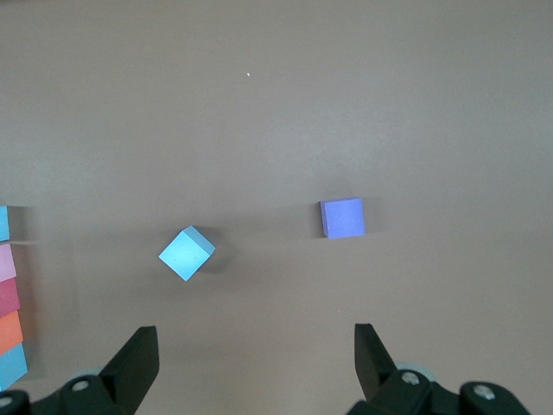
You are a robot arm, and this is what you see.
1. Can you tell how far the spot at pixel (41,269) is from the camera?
60.2 cm
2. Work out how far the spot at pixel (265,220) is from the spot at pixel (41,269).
41.7 cm
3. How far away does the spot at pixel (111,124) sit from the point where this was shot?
58.1 cm
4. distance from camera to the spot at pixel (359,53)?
57.5 cm
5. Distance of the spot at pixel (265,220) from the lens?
59.8 cm
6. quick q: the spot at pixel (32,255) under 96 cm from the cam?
Yes
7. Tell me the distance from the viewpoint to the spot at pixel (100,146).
58.4 cm
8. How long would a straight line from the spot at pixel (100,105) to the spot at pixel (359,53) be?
45.9 cm
